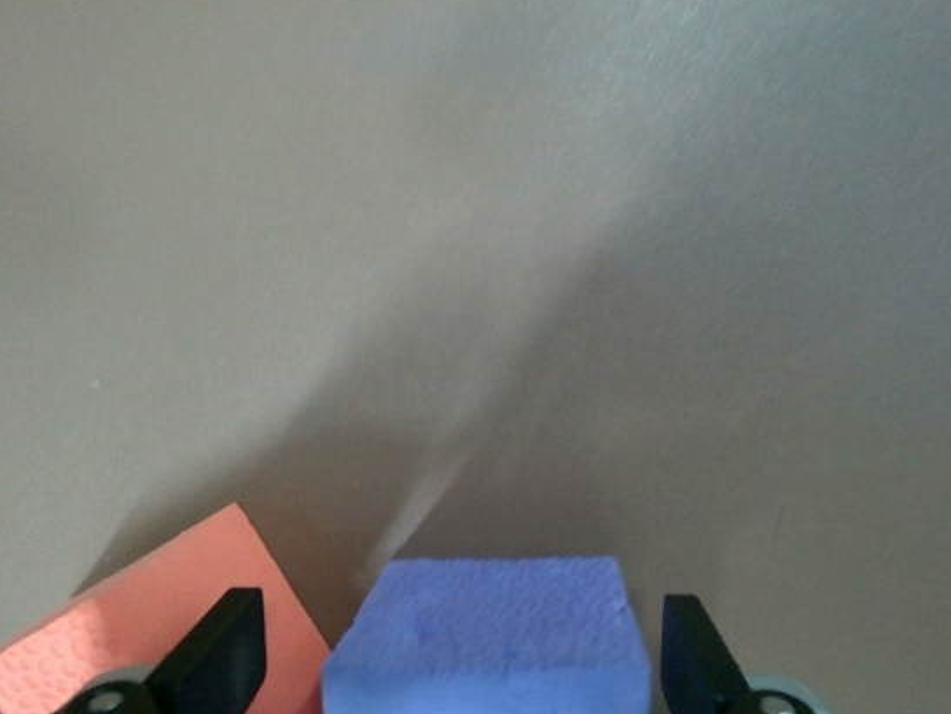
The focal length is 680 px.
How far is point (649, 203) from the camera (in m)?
0.169
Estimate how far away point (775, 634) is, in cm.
17.8
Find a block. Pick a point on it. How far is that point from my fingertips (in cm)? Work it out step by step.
Where the fingertips would meet: pixel (464, 629), depth ~ 16.4 cm
Block: pixel (485, 672), depth ~ 12.2 cm
Ahead = object depth - fingertip depth = 12.2 - 16.4 = -4.2 cm
Right of the fingertips ~ 0.6 cm
Down from the fingertips ~ -0.8 cm
Total distance = sqrt(ahead**2 + right**2 + down**2) = sqrt((-4.2)**2 + 0.6**2 + (-0.8)**2) = 4.3 cm
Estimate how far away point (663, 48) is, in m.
0.165
